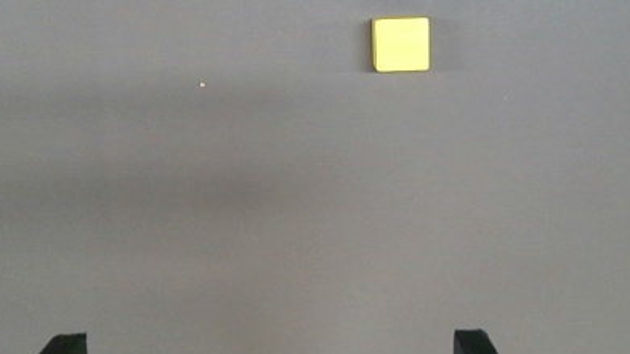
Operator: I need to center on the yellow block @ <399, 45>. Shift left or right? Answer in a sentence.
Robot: Horizontally, the yellow block @ <399, 45> is offset from the gripper to the right.
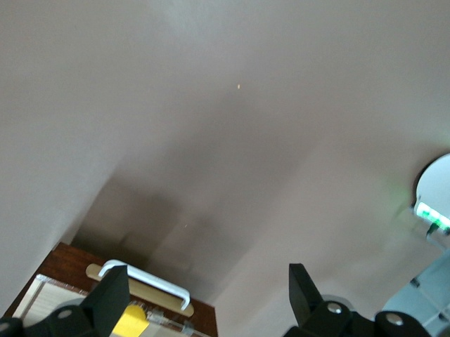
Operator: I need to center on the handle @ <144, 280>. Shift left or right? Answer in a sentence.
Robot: Horizontally, the handle @ <144, 280> is offset from the gripper to the left.
